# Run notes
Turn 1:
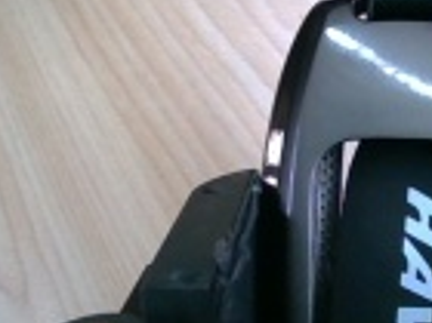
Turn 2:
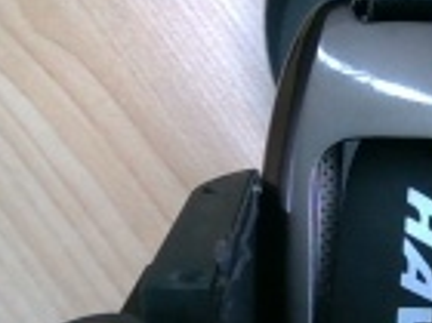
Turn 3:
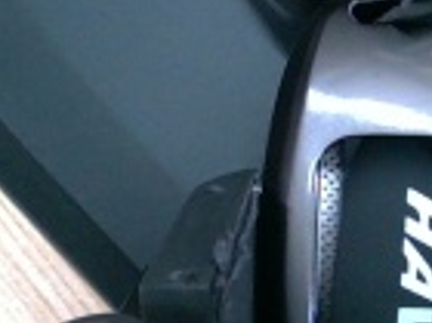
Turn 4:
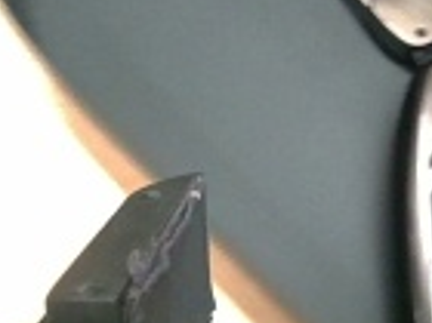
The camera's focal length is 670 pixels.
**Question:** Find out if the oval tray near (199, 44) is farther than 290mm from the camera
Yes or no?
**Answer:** No

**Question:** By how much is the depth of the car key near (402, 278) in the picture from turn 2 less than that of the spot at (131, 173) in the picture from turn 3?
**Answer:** 58mm

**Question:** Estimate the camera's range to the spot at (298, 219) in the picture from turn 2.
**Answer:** About 88mm

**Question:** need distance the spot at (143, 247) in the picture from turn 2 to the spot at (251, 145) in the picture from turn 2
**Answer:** About 49mm

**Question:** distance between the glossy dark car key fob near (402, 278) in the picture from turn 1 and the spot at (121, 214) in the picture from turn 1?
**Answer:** About 162mm

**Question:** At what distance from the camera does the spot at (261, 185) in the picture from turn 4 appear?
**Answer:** About 167mm

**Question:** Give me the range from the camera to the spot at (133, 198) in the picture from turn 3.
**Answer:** About 140mm

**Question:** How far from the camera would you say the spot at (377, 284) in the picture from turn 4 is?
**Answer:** About 157mm

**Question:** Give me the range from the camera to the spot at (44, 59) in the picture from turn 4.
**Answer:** About 183mm

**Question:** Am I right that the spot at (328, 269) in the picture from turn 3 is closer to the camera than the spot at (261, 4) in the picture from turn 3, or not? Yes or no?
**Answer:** Yes

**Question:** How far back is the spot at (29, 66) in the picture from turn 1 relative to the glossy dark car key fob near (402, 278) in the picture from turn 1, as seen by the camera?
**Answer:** About 175mm

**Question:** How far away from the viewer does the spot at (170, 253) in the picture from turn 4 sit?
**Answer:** About 83mm

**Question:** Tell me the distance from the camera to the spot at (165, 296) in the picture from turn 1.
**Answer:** About 71mm

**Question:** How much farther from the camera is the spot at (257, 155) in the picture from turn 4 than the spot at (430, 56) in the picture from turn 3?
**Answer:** 81mm

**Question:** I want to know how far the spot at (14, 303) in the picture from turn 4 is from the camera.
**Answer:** About 164mm

